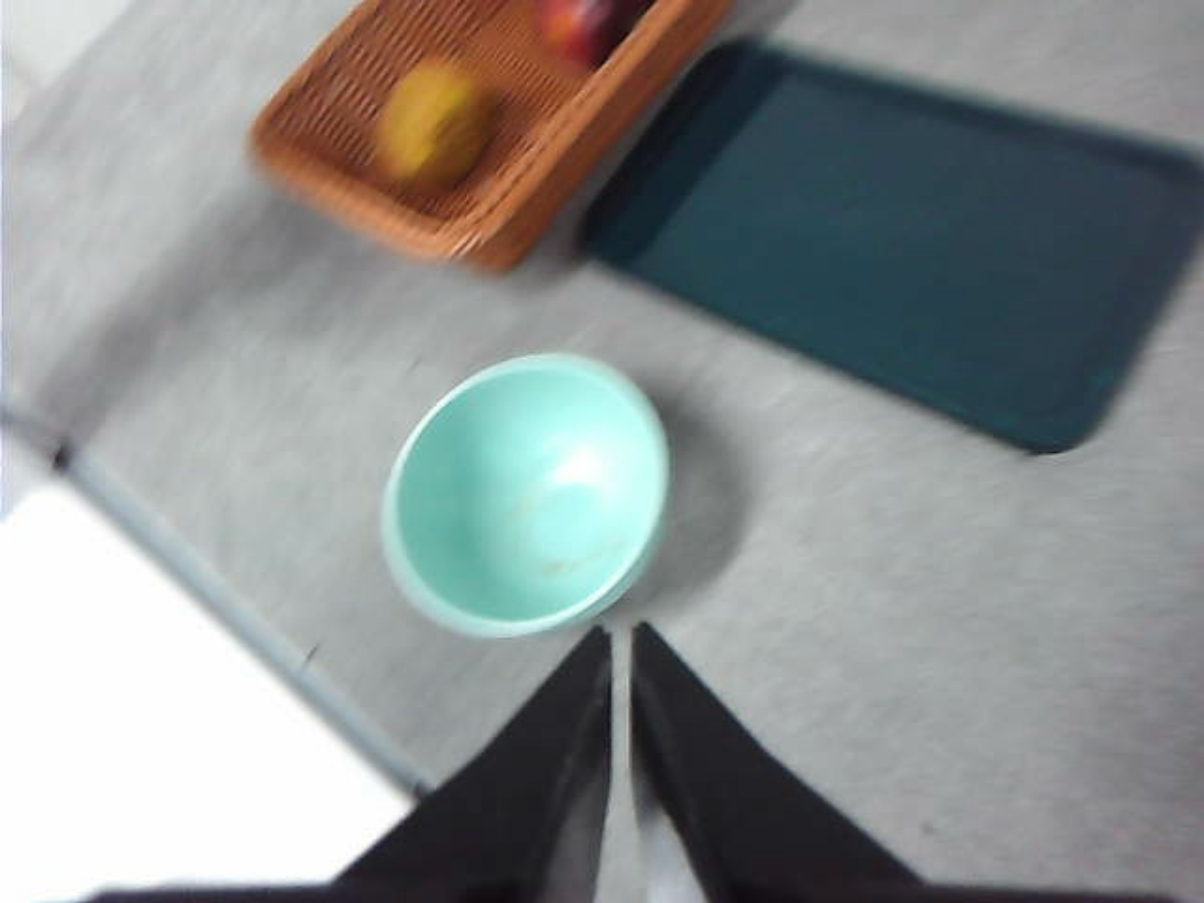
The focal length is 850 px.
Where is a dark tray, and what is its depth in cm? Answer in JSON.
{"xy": [903, 245], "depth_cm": 39.8}
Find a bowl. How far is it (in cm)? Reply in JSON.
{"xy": [527, 491], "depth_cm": 40.2}
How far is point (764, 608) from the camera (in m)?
0.349
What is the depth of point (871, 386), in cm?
37.6
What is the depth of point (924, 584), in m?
0.335
